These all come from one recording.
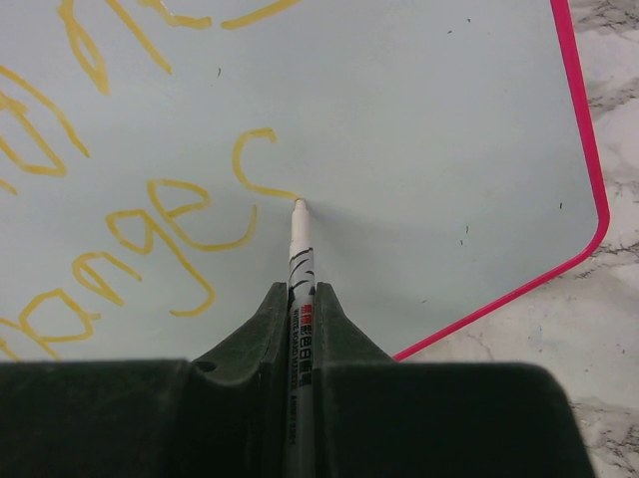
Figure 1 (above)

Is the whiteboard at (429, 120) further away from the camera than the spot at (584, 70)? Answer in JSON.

{"answer": false}

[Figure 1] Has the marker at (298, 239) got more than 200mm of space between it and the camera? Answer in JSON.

{"answer": false}

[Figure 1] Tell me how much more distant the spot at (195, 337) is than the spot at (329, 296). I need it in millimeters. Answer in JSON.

{"answer_mm": 87}

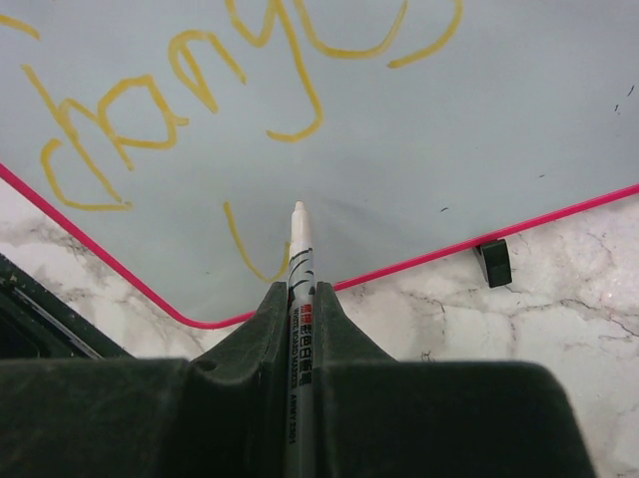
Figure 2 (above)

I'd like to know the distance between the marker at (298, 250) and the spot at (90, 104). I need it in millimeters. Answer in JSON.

{"answer_mm": 108}

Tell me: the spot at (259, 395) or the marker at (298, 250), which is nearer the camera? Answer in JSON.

{"answer": "spot at (259, 395)"}

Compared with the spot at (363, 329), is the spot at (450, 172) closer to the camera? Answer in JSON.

{"answer": true}

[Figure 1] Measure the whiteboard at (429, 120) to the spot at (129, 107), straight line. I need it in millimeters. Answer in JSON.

{"answer_mm": 120}

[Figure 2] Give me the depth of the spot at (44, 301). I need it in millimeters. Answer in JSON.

{"answer_mm": 369}

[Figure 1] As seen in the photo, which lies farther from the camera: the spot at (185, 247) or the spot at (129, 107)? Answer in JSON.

{"answer": "spot at (185, 247)"}

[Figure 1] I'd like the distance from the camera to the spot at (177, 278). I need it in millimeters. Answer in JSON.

{"answer_mm": 193}

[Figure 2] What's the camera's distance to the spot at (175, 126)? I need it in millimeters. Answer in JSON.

{"answer_mm": 174}

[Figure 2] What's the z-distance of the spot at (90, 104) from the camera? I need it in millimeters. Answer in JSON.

{"answer_mm": 164}

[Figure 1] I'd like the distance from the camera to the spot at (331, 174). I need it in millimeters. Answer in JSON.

{"answer_mm": 175}

